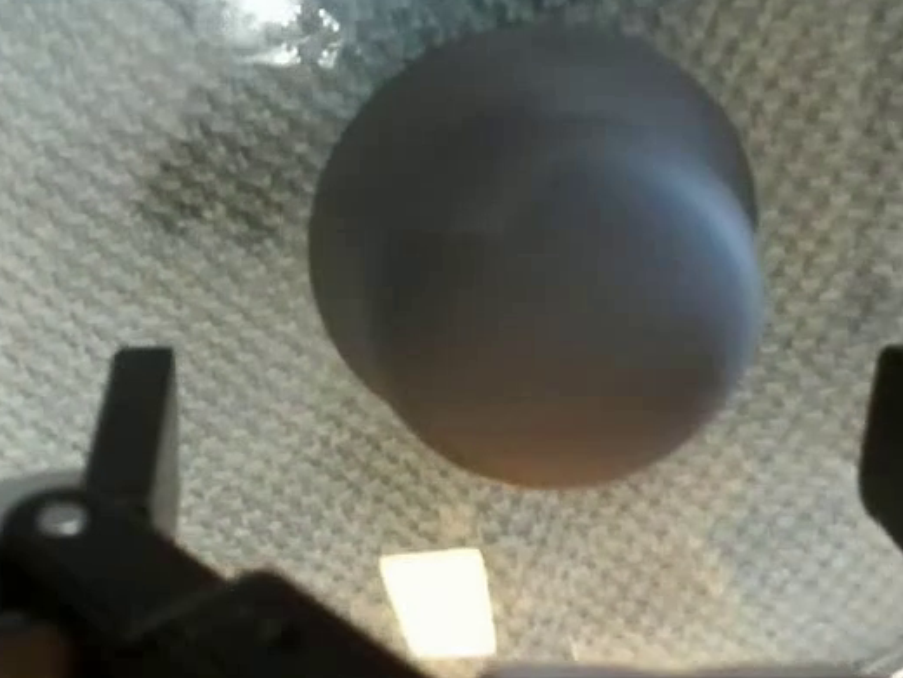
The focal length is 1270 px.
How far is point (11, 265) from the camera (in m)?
0.22
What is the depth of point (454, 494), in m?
0.23
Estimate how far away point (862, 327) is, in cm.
21.9
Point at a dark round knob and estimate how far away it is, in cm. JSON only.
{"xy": [532, 204], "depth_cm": 14.7}
